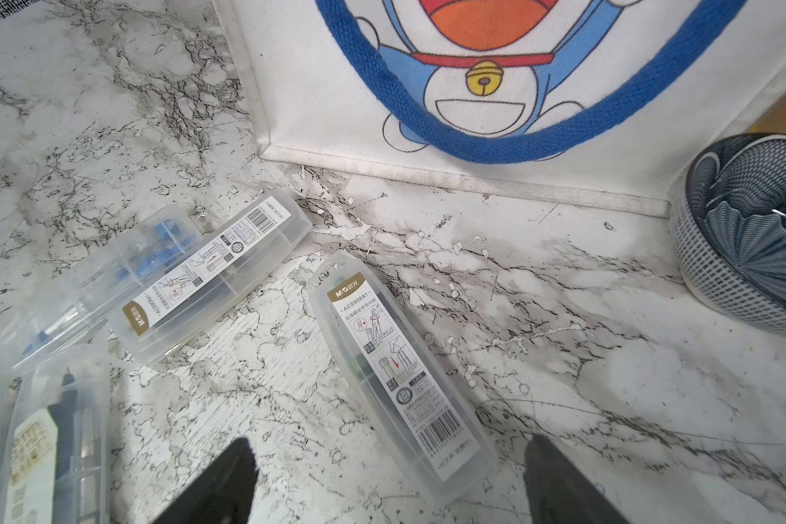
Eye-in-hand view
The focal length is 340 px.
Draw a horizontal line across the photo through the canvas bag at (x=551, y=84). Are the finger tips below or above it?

below

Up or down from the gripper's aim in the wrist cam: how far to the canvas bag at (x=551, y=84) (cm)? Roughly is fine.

up: 9 cm

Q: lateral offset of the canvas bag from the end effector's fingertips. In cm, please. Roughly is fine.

right: 9 cm

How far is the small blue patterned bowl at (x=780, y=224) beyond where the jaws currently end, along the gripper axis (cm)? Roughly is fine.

14 cm

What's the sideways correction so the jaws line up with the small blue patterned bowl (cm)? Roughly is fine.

right: 24 cm

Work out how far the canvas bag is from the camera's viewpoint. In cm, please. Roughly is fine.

18 cm

